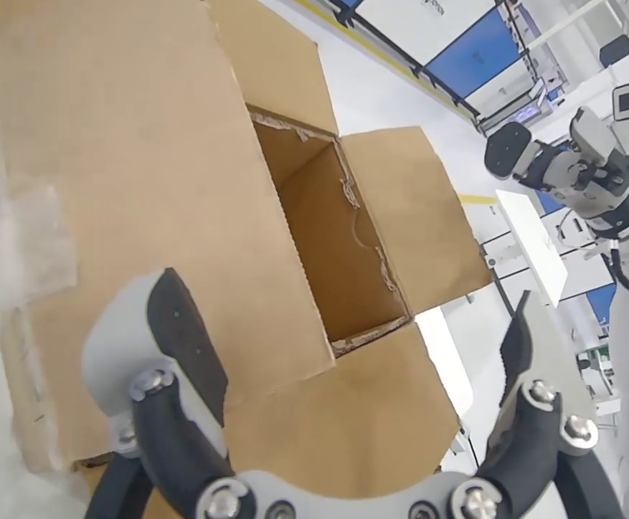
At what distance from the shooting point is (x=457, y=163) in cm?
345.5

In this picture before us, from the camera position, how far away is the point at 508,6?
2.99 metres

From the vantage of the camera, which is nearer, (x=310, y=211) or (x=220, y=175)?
(x=220, y=175)

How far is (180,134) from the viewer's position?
184 millimetres

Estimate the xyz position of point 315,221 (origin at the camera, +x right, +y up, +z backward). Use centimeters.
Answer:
(0.2, 4.9, -45.1)

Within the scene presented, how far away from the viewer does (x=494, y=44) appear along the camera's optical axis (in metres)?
3.43

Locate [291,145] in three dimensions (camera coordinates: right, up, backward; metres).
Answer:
(-0.024, 0.126, -0.386)

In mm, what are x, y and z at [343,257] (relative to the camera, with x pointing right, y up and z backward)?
(37, 2, -429)

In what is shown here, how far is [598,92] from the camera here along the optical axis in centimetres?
389.9

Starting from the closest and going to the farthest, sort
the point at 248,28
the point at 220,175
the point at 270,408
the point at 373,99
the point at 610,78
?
the point at 220,175 < the point at 270,408 < the point at 248,28 < the point at 373,99 < the point at 610,78

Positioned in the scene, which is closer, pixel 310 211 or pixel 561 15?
pixel 310 211

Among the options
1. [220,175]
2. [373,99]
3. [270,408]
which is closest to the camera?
[220,175]

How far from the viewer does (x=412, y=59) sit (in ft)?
11.18

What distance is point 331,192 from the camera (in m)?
0.42

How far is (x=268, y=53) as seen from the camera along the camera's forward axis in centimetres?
35.1

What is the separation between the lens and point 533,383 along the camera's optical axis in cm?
7.5

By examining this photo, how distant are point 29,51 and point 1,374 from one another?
221mm

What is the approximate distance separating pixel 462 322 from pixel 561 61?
5.05 m

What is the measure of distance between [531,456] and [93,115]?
22.9cm

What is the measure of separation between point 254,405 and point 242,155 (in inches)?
5.68

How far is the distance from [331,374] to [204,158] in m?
0.17

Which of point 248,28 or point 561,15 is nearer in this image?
point 248,28
